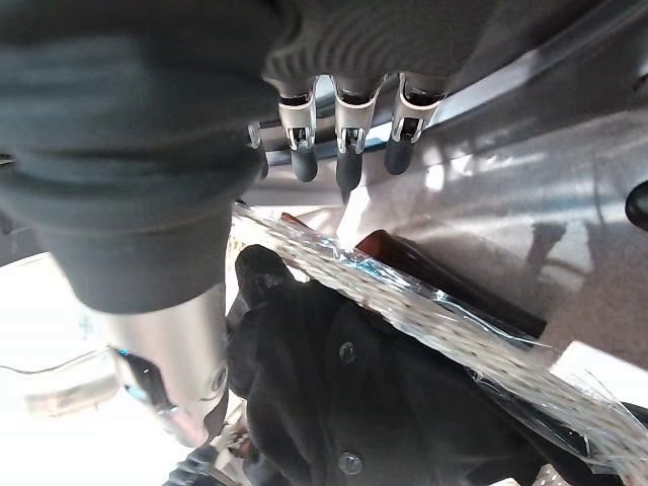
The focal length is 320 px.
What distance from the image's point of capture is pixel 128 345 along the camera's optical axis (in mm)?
70

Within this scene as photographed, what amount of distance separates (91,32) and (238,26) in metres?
0.02

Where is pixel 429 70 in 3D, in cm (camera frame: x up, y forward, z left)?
(4.4, 7.6, -2.9)

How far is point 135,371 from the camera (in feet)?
0.24

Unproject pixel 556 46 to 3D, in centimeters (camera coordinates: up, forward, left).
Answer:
(13.6, 20.3, -15.8)

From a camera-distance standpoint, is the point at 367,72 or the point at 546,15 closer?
the point at 367,72

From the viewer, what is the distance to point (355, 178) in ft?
0.57

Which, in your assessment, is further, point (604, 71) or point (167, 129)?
point (604, 71)

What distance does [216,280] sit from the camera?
0.07 meters

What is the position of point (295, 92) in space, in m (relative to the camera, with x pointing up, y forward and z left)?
(0.070, 0.136, 0.006)

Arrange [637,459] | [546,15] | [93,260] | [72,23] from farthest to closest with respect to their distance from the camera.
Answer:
[546,15] > [637,459] > [93,260] > [72,23]

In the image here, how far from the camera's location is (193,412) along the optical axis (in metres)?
0.09

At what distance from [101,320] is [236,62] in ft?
0.19

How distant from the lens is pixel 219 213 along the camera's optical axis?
60mm

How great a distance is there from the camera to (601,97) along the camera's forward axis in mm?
234

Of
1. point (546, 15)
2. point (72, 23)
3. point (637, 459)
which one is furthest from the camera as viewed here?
point (546, 15)

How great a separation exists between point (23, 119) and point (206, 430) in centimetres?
8.4

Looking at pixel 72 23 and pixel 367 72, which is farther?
pixel 367 72

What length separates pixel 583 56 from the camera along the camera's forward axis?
204 mm

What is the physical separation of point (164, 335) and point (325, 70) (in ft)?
0.23

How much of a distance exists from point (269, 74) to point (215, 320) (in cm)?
5.8

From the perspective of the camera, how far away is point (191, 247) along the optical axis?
62 millimetres
